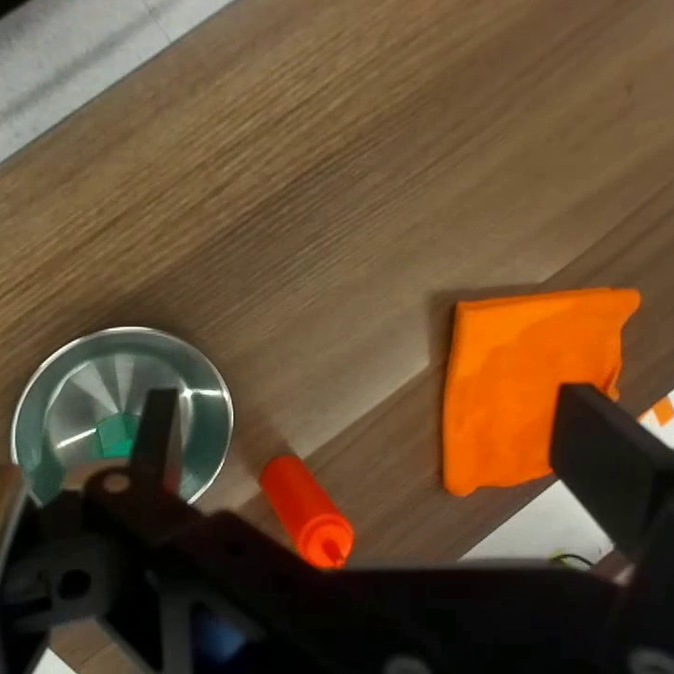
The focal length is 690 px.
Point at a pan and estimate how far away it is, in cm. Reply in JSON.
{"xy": [79, 380], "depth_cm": 42.2}
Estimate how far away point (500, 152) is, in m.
0.462
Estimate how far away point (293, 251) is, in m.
0.441
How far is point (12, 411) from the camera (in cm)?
42.0
